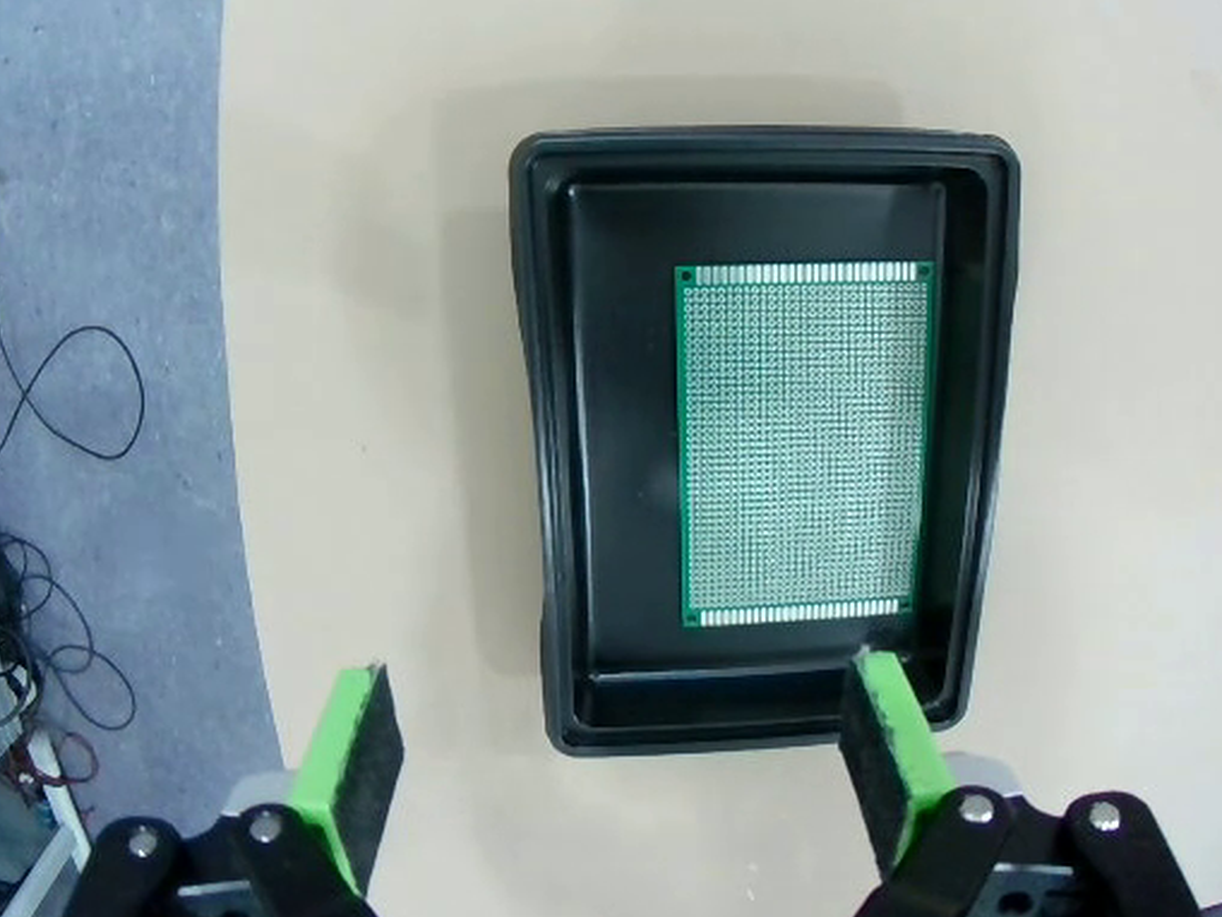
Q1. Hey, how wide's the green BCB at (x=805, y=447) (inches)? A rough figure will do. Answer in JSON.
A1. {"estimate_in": 3}

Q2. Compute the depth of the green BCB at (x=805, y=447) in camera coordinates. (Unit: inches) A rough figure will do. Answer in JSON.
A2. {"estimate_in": 10}

